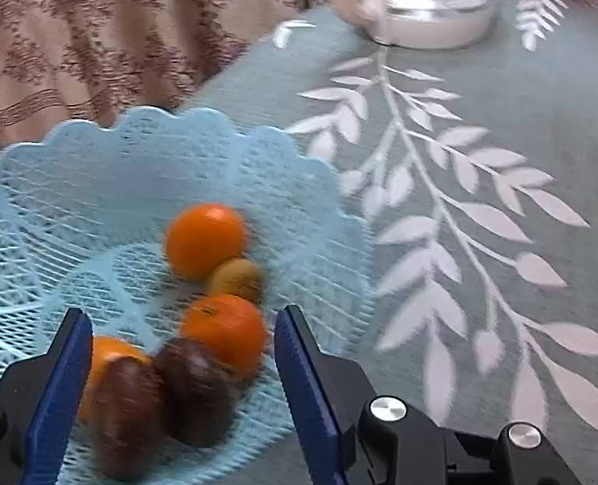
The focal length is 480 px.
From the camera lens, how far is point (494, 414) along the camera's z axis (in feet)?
0.592

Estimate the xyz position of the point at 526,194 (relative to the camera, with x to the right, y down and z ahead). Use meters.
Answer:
(0.139, -0.025, 0.264)

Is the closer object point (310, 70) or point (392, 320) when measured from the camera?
point (392, 320)

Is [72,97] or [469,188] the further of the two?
[72,97]

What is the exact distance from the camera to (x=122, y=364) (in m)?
0.145

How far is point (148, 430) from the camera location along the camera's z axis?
13.9cm

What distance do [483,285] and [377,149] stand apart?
0.400 feet

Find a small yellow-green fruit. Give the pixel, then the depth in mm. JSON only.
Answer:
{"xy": [235, 278], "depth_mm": 216}

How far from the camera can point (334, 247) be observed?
20.9 cm

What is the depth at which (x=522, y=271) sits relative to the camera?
0.749 ft

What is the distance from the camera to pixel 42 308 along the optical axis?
0.226 metres

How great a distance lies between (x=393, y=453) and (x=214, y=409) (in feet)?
0.305

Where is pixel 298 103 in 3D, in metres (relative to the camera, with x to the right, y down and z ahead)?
(0.002, -0.104, 0.352)

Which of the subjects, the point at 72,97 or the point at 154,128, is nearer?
the point at 154,128

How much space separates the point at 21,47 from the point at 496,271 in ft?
3.849

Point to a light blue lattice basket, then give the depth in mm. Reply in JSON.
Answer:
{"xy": [111, 151], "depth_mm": 261}

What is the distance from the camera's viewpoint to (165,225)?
26.7 cm

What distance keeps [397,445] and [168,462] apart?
0.361 feet

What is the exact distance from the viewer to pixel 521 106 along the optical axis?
32.4 centimetres
